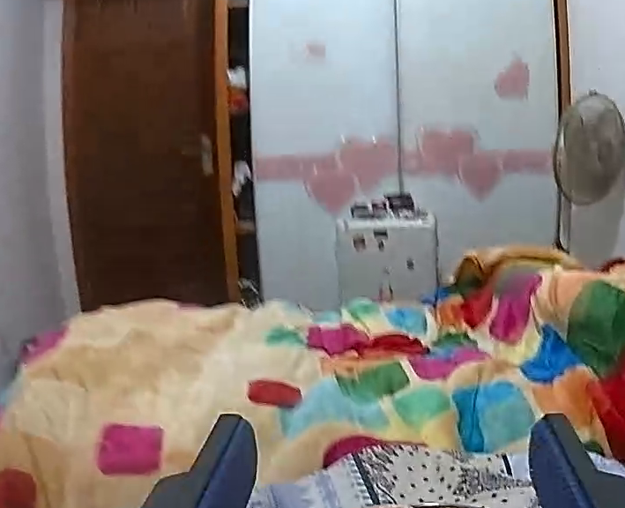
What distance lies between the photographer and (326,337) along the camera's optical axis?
3.725 feet

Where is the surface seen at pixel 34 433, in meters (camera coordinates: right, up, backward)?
(-0.423, -0.254, -0.700)

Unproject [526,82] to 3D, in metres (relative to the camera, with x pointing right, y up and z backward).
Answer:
(0.934, 0.784, -2.210)

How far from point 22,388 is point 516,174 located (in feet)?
6.919

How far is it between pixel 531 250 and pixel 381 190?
1079 millimetres

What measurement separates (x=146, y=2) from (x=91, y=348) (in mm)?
2327

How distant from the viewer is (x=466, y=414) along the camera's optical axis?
0.716 metres

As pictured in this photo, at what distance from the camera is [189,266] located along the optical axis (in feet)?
9.191

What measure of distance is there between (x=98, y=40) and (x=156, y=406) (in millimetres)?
2453

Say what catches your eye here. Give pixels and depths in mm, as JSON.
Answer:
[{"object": "colourful quilt", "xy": [394, 388], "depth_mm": 815}]

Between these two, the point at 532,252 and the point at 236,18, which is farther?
the point at 236,18

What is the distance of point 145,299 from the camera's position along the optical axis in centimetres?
281.7

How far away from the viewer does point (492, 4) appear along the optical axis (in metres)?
2.139

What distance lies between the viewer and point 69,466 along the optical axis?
26.19 inches

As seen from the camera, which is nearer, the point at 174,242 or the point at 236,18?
the point at 236,18

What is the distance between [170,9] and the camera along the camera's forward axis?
258.3 cm

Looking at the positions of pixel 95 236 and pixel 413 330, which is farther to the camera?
pixel 95 236

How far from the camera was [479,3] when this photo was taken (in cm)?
213.5
